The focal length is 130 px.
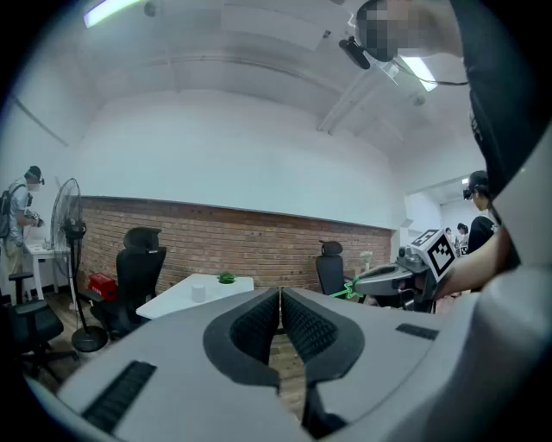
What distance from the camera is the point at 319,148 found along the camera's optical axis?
1.606 m

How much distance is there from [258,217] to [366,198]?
64.80 inches

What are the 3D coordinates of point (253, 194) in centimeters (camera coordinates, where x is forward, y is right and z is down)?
(126.9, -24.7, -27.0)

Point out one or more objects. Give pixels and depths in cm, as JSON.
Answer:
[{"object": "cup", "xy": [197, 293], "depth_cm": 62.4}, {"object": "brick wall", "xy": [259, 245], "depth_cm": 135.7}]

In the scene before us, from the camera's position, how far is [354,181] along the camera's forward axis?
1716 millimetres

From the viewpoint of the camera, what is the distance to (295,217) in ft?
4.996

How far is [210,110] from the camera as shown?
1233 mm

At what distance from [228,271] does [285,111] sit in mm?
2201

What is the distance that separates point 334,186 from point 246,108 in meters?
1.561

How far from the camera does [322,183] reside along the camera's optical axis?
1.530 m

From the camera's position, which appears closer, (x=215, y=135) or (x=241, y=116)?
(x=215, y=135)

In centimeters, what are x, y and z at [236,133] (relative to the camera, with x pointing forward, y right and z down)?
(129.7, -47.5, -102.0)

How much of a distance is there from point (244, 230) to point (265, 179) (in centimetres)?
57.7

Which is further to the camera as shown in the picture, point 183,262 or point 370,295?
point 183,262

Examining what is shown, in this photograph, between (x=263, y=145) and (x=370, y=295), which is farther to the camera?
(x=263, y=145)

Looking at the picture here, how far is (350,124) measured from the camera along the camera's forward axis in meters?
1.767

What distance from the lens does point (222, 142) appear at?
123.5cm

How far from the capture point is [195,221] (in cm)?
119.7
